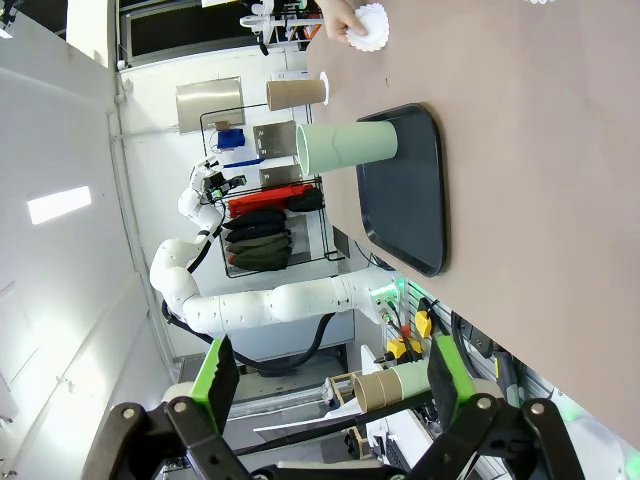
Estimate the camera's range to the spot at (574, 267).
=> Approx. 0.9 feet.
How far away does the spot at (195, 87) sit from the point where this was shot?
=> Approx. 12.4 feet.
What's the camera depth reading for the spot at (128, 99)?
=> Approx. 11.9 feet.
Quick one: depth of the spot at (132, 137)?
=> Approx. 12.3 feet.
